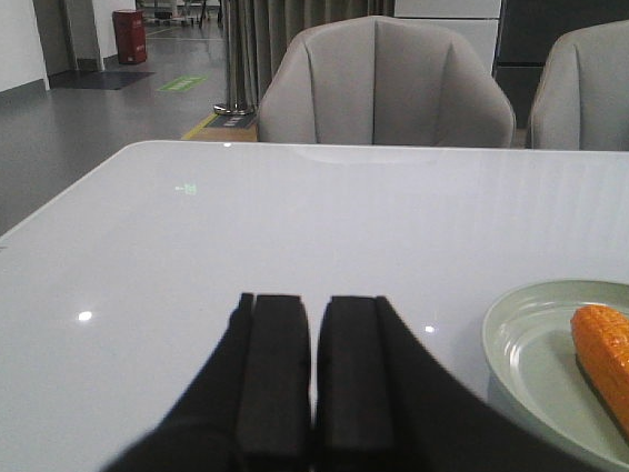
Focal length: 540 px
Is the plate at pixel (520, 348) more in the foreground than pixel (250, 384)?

no

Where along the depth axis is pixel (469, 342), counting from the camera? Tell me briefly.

About 16.3 inches.

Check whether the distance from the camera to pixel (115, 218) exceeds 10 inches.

yes

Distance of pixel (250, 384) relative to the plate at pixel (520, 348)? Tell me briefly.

About 13.7 inches apart.

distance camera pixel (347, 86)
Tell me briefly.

43.4 inches, roughly.

